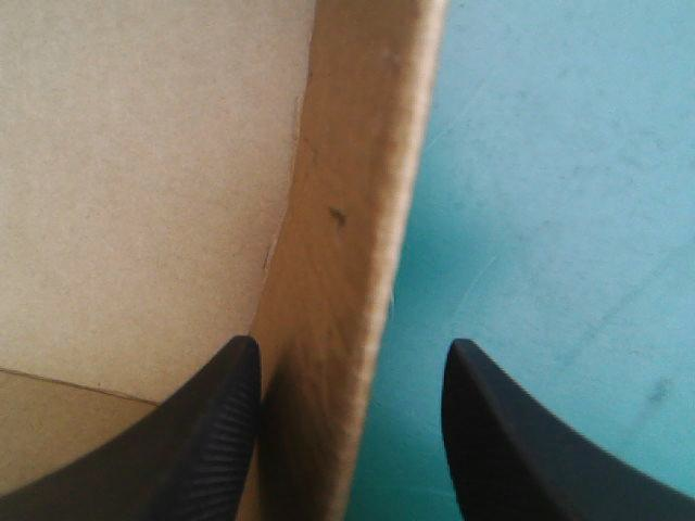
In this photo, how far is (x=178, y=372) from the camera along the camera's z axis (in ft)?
0.602

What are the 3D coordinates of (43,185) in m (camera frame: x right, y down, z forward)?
(-0.097, -0.016, 0.173)

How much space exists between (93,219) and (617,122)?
166 mm

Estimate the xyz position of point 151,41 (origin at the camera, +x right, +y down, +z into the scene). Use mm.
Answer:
(-59, -59, 163)

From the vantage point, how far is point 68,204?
0.175m

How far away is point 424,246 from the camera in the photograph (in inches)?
6.78

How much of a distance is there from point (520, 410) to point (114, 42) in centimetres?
15.1

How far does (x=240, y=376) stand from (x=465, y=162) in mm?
99

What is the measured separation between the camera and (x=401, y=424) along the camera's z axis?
0.606 feet

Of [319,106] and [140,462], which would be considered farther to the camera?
[319,106]

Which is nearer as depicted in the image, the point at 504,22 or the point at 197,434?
the point at 197,434

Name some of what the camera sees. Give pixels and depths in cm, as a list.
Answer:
- teal-green cover (565, 217): 16.8 cm

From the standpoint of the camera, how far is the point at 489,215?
16.9 centimetres

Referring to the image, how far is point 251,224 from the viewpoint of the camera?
0.173 meters

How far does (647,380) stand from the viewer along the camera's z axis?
17.6 cm

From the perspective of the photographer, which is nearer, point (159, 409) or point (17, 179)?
point (159, 409)

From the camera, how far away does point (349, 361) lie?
9.1 centimetres

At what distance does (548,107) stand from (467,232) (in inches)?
1.74
